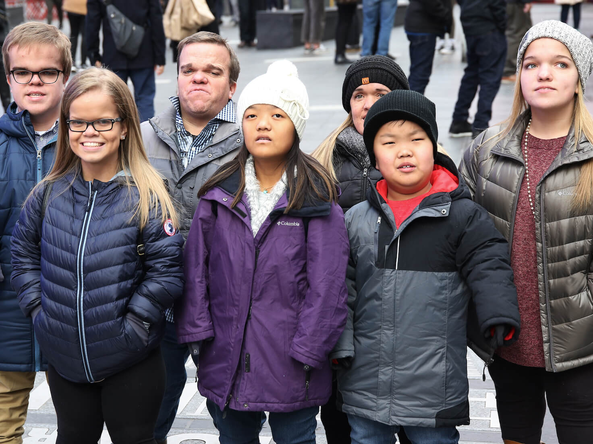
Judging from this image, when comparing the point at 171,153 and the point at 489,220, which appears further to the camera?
the point at 171,153

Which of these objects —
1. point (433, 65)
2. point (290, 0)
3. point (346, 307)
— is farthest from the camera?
point (290, 0)

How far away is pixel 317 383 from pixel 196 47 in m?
1.49

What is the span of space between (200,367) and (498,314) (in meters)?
1.03

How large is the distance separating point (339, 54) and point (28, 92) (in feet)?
35.4

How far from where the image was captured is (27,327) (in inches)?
118

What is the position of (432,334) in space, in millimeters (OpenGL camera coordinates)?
(445, -368, -2580)

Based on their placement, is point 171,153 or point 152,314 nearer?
point 152,314

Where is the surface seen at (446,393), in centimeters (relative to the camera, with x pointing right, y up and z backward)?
(49, -56, -258)

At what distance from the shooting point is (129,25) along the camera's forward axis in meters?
7.66

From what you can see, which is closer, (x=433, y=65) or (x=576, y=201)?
(x=576, y=201)

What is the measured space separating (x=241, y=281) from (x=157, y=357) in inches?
19.1

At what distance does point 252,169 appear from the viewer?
278cm

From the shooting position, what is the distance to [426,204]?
102 inches

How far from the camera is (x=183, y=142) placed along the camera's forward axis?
3.30 m

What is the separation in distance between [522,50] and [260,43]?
13942 mm

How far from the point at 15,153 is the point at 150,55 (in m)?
5.04

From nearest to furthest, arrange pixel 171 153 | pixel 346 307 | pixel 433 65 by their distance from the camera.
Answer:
pixel 346 307
pixel 171 153
pixel 433 65

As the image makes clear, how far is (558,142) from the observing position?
272cm

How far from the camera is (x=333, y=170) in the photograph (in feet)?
10.1

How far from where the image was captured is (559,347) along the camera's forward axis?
2.64 metres

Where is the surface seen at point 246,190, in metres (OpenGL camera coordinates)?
(-0.17, 0.11, -2.73)

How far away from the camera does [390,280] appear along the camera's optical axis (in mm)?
2602
